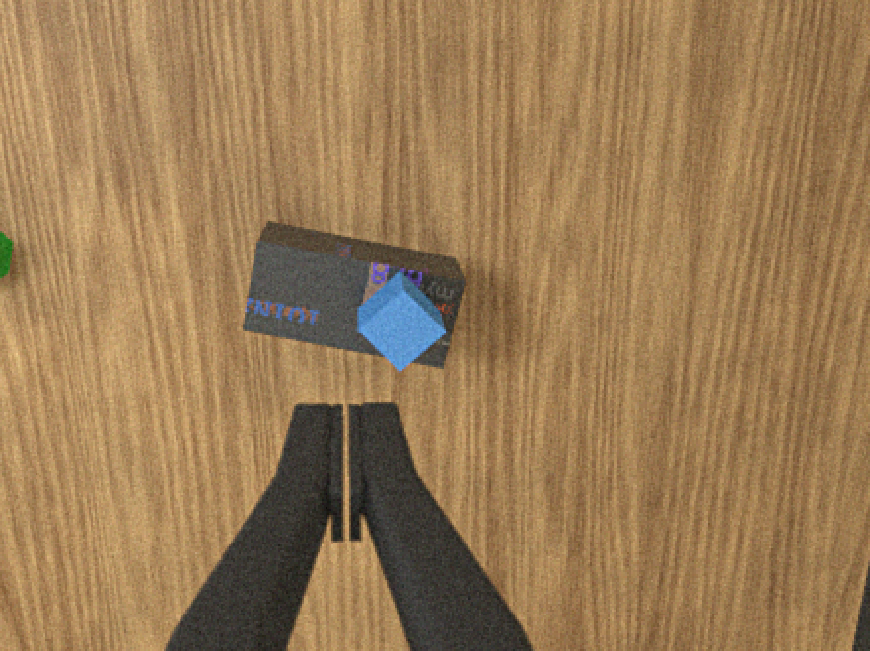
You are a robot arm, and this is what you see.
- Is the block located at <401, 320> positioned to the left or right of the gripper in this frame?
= right
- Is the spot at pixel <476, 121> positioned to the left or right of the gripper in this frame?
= right
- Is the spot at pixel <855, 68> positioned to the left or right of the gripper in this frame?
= right
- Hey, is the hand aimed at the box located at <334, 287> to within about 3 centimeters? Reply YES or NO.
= NO
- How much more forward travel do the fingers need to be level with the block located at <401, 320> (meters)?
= 0.165
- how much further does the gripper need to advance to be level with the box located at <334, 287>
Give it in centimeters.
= 19.4
